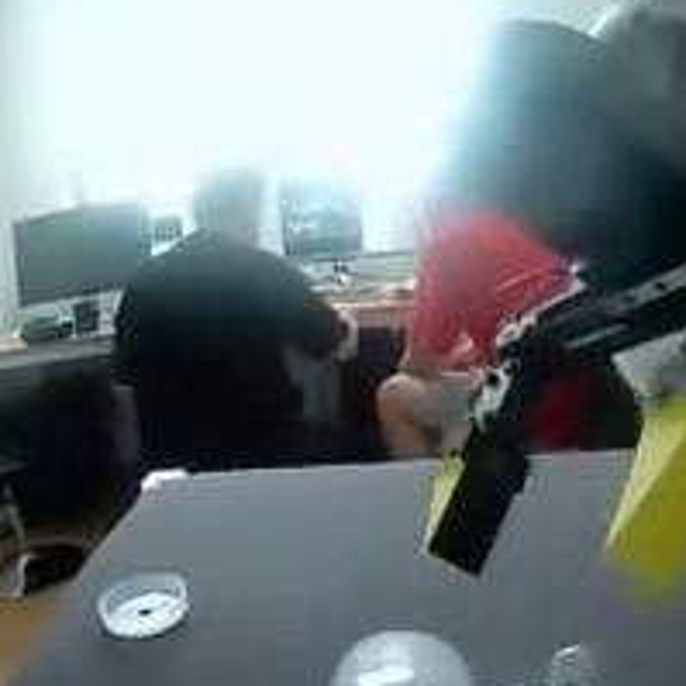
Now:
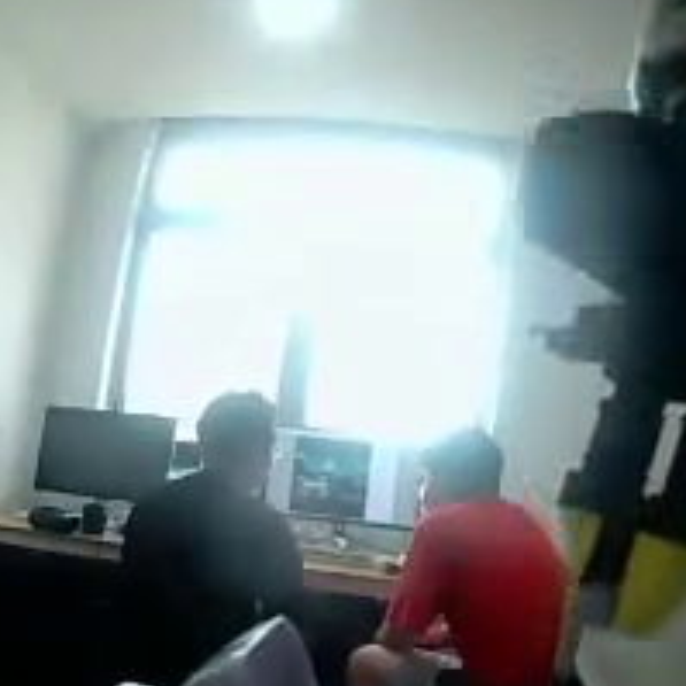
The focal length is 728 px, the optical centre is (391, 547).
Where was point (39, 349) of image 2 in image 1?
out of view
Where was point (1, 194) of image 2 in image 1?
out of view
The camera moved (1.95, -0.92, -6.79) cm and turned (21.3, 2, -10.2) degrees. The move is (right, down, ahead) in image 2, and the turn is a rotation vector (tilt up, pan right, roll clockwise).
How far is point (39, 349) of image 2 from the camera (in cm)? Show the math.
In image 1: out of view, so can't triangulate
Depth by eye ≈ 277.3 cm
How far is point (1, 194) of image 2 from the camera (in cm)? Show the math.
In image 1: out of view, so can't triangulate
Depth by eye ≈ 225.6 cm
